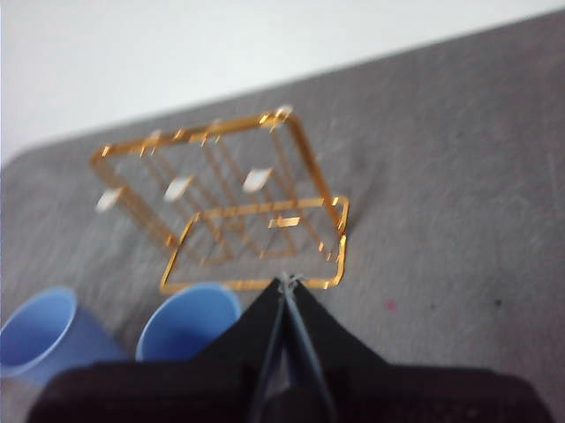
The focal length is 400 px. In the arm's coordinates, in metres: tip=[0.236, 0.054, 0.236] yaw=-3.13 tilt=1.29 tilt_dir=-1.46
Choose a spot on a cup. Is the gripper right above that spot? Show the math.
Cup: at (46, 337)
Spot straight below the gripper: below the picture
Gap right in the picture ≈ -0.298 m
Gap up in the picture ≈ 0.139 m
Picture right, in the arm's axes = (cos(yaw), sin(yaw)) = (cos(-3.13), sin(-3.13)) = (-1.000, -0.012)
Picture up, in the arm's axes = (-sin(yaw), cos(yaw)) = (0.012, -1.000)
Move = gap right * picture right + gap up * picture up = -0.298 * (-1.000, -0.012) + 0.139 * (0.012, -1.000) = (0.300, -0.135) m
Target = tip + move = (0.236, 0.054) + (0.300, -0.135) = (0.536, -0.081) m
Distance to move = sqrt(0.300^2 + (-0.135)^2) = 0.329 m
Lined up (within 0.02 m)? 0.329 >= 0.02, so no
